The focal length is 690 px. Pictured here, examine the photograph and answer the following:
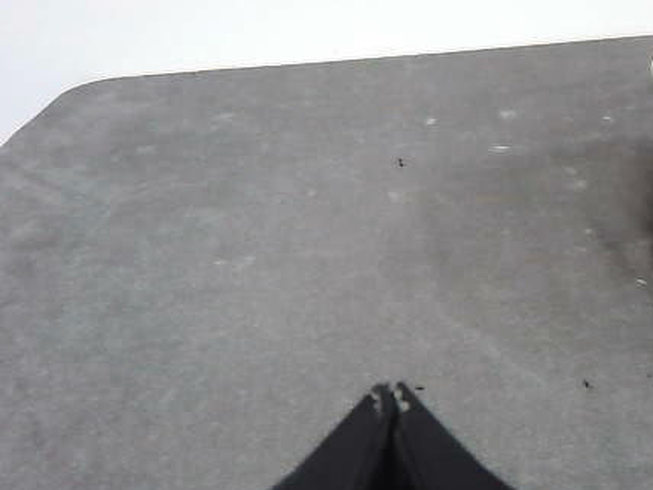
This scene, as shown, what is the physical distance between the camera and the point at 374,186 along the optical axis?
1.581ft

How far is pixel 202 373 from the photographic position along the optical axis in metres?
0.33

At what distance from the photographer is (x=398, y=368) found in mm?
316

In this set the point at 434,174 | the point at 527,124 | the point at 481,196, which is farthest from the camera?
the point at 527,124

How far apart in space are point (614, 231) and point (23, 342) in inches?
12.95

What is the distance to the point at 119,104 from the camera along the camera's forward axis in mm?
700

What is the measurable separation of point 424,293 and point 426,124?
248 millimetres

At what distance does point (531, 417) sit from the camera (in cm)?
27.9

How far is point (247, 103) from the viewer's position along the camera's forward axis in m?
0.67

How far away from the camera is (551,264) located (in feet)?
1.23

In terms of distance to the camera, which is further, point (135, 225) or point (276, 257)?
point (135, 225)

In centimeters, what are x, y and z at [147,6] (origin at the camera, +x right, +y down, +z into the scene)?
(-18.1, -24.3, 73.9)

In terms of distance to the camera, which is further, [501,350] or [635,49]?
[635,49]

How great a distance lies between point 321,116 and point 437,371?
35.2 cm

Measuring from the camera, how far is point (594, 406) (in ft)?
0.92

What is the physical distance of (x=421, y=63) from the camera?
72.2 centimetres

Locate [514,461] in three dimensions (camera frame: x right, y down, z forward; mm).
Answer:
(73, 84, 262)

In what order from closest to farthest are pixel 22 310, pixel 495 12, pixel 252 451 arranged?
pixel 252 451 → pixel 22 310 → pixel 495 12

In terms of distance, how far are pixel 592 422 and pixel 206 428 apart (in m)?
0.16

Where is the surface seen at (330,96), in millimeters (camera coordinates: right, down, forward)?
(4, -139, 658)

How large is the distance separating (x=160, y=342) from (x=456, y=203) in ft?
0.68

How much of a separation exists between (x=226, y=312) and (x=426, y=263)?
0.373 feet

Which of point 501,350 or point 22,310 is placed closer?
point 501,350
